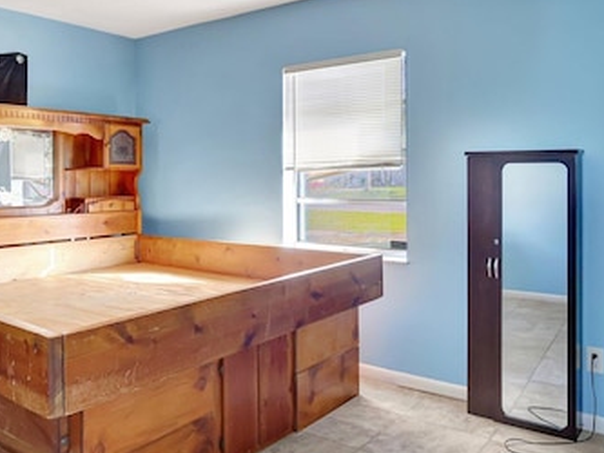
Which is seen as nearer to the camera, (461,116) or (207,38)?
(461,116)

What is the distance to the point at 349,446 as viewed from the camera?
275cm

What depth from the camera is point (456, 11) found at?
3222mm

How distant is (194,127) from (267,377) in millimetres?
2484

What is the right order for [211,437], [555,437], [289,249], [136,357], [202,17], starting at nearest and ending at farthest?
[136,357] → [211,437] → [555,437] → [289,249] → [202,17]

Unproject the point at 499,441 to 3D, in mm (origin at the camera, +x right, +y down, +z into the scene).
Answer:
(972, 1055, 2804)

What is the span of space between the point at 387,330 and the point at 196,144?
2.16m

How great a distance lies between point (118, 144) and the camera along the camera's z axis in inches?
174

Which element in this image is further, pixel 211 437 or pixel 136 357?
pixel 211 437

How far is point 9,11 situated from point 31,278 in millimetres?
1993

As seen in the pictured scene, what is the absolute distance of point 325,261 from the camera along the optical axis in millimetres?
3335

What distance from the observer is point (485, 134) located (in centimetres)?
317

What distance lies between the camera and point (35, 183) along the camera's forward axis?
4190 mm

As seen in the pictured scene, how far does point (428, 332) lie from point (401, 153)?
112 centimetres

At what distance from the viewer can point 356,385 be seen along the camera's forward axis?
338 cm

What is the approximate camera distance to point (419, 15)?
3355 mm

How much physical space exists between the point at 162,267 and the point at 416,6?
2575 millimetres

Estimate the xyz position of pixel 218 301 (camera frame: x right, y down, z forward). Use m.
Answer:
(-0.33, 0.29, 2.19)

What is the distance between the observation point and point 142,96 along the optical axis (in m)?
4.93

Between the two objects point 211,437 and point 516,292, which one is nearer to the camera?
point 211,437

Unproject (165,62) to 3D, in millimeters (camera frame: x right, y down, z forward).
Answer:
(-1171, -1414, 4703)

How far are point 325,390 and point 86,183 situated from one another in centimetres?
266

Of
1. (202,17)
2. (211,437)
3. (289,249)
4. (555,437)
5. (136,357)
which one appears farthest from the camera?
(202,17)
